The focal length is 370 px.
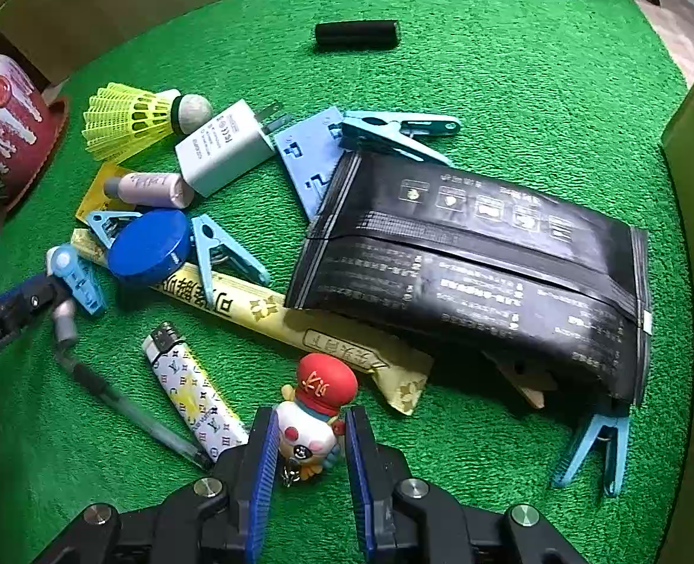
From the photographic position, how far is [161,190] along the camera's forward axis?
0.178m

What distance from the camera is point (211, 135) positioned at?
0.574ft

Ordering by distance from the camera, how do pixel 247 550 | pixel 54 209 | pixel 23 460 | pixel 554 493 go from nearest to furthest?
pixel 247 550, pixel 554 493, pixel 23 460, pixel 54 209

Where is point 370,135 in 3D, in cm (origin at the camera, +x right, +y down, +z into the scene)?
(1.2, -6.6, 15.8)

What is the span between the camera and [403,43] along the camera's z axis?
0.626 feet

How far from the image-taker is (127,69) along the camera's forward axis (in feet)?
0.921

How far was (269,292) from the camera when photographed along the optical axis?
0.157 m

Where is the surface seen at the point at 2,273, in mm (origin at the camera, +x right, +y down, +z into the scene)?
(-352, -22, 256)

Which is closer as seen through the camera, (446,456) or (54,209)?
(446,456)

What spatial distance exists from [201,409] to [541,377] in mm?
139

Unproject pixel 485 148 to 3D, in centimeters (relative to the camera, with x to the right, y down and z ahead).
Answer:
(6.6, -6.4, 15.8)

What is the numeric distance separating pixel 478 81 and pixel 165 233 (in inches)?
7.27

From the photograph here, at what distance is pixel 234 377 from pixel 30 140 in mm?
328

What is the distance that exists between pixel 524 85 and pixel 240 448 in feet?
0.694

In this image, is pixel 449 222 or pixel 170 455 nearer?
pixel 449 222

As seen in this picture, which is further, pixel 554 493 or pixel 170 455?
pixel 170 455

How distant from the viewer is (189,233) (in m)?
0.174

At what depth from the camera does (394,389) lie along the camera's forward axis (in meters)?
0.133

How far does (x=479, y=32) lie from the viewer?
0.181 metres

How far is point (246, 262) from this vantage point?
165mm

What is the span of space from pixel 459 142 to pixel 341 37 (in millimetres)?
106

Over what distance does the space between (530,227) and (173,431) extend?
184mm

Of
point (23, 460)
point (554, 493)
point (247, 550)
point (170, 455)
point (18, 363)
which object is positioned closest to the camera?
point (247, 550)
